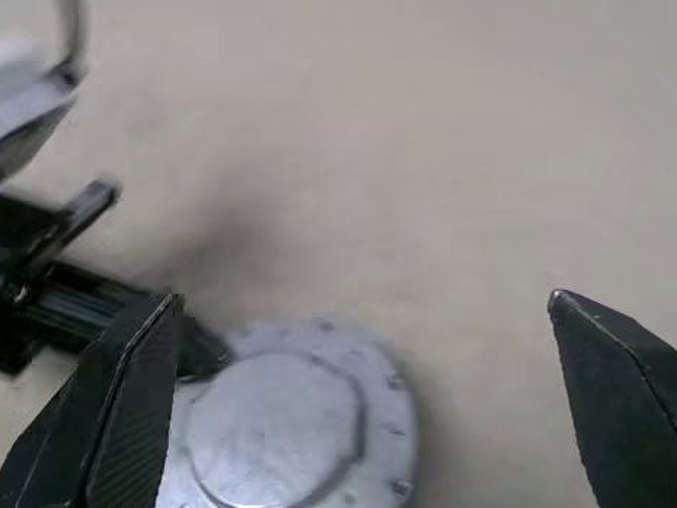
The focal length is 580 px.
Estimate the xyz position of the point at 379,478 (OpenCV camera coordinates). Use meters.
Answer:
(0.013, 0.070, 0.185)

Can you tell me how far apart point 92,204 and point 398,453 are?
0.149 m

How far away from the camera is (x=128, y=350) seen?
0.079 m

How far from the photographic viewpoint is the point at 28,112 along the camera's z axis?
16.4cm

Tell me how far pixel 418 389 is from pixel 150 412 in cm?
15.9

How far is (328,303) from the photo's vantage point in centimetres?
25.8

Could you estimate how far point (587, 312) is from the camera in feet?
0.312

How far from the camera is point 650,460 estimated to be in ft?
0.248

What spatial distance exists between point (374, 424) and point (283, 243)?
115 millimetres

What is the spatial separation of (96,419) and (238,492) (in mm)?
121

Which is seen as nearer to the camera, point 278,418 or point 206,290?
point 278,418

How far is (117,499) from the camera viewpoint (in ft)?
0.225

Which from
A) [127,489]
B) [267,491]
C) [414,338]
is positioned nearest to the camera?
[127,489]

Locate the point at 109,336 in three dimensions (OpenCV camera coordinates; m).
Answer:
(-0.033, 0.012, 0.082)

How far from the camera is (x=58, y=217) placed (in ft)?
0.689

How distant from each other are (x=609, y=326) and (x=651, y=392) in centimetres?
1.5

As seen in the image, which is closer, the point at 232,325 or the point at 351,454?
the point at 351,454

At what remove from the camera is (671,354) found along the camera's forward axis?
8.2 centimetres

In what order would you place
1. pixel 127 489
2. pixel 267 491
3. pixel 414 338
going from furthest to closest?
pixel 414 338 > pixel 267 491 > pixel 127 489

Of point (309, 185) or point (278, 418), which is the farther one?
point (309, 185)

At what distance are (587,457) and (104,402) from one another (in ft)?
0.233

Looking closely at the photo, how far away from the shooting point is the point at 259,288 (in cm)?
26.6

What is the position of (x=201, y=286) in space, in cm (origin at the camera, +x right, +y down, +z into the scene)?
(-6.4, 1.5, 26.9)
